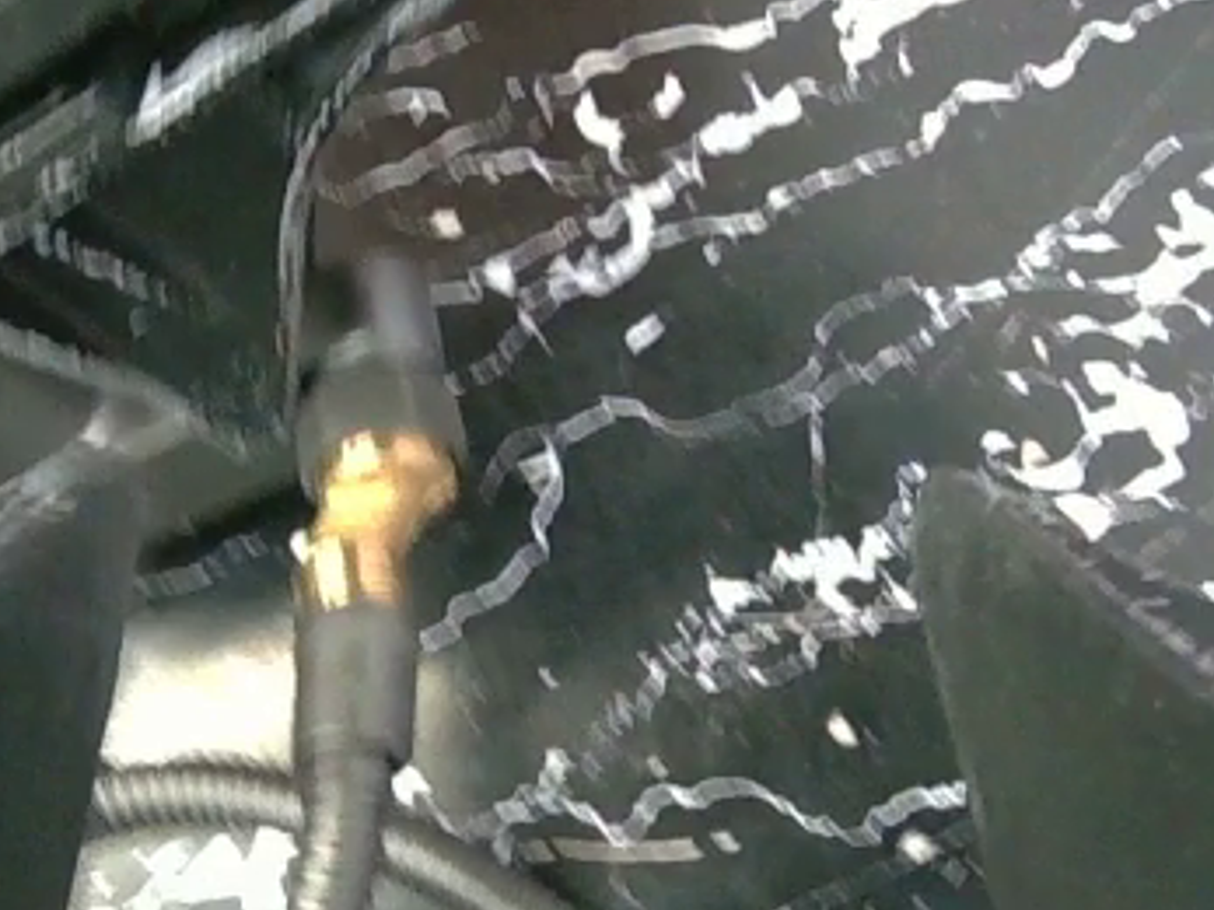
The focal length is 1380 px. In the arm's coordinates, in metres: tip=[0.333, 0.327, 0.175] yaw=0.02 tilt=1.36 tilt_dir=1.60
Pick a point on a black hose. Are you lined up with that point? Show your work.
Black hose: pixel (141, 799)
Where the gripper would land if lowered vertically: (590, 765)
Gap right in the picture ~ -0.098 m
Gap up in the picture ~ -0.005 m
Picture right, in the arm's axes = (cos(yaw), sin(yaw)) = (cos(0.02), sin(0.02)) = (1.000, 0.020)
Picture up, in the arm's axes = (-sin(yaw), cos(yaw)) = (-0.020, 1.000)
Move = gap right * picture right + gap up * picture up = -0.098 * (1.000, 0.020) + (-0.005) * (-0.020, 1.000) = (-0.098, -0.007) m
New position = tip + move = (0.333, 0.327) + (-0.098, -0.007) = (0.235, 0.320) m
Distance to move = sqrt((-0.098)**2 + (-0.007)**2) = 0.098 m
Lined up (within 0.02 m)? 0.098 >= 0.02, so no
